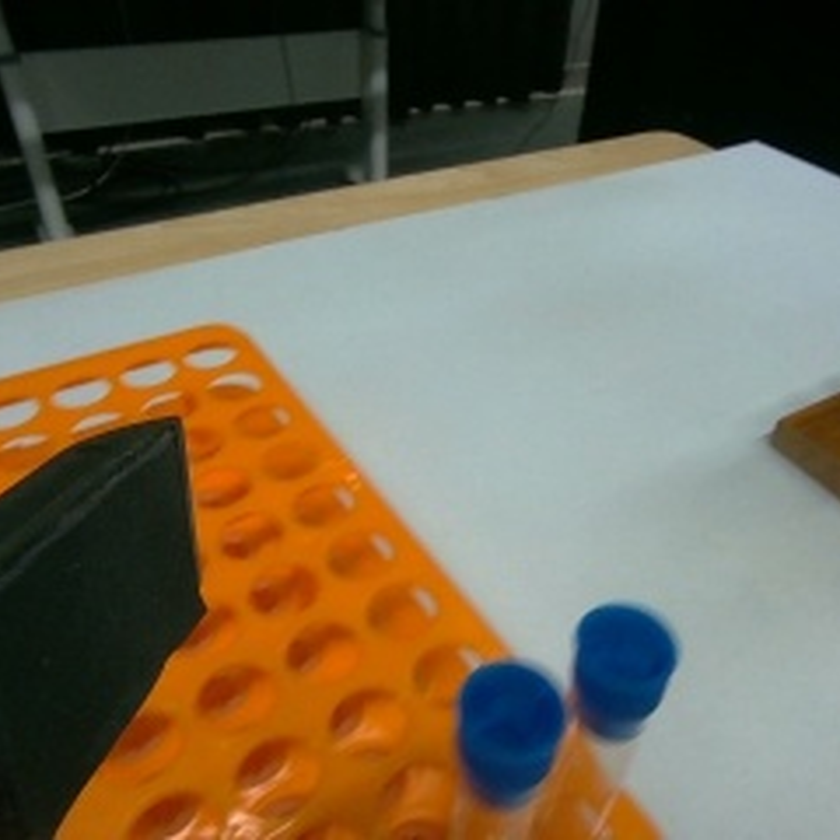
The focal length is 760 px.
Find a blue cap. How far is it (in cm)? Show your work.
Pixel: (628, 645)
Endpoints: (626, 607), (626, 736)
Apparent size = 736 - 607 = 129 px
Real size ≈ 2.0 cm
Depth = focal length × real size / apparent size = 760 × 2.0 / 129 = 11.8 cm
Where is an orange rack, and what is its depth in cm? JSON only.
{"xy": [288, 736], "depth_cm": 17.2}
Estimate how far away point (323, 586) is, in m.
0.203
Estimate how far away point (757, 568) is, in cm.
28.5
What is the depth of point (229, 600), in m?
0.197
